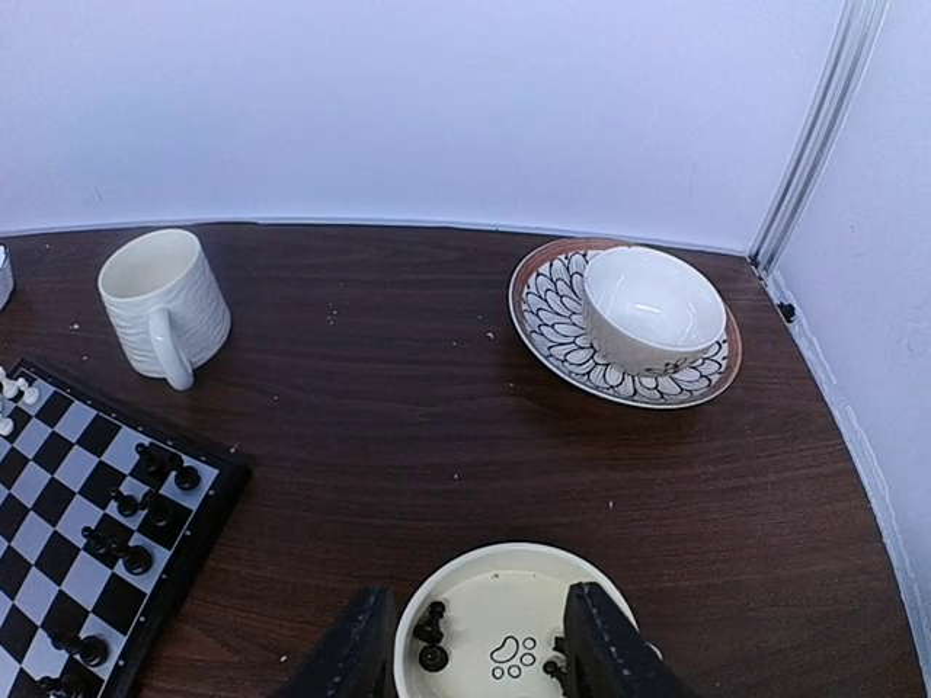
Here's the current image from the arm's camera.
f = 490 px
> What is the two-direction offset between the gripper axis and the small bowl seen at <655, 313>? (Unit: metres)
right by 0.149 m, down by 0.046 m
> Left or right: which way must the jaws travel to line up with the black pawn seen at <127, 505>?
left
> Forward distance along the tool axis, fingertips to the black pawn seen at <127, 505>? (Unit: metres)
0.127 m
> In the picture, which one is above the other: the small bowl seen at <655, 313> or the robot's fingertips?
the small bowl seen at <655, 313>
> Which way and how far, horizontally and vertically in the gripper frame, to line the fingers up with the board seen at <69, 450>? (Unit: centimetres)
left by 30.4 cm, down by 9.6 cm
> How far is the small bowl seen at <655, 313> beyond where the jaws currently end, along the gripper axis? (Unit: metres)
0.308 m
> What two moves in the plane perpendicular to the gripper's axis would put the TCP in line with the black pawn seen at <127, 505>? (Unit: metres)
left by 0.225 m, down by 0.109 m
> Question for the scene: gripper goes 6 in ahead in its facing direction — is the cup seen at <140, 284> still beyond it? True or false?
true
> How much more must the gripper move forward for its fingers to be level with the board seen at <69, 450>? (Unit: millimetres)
159 mm
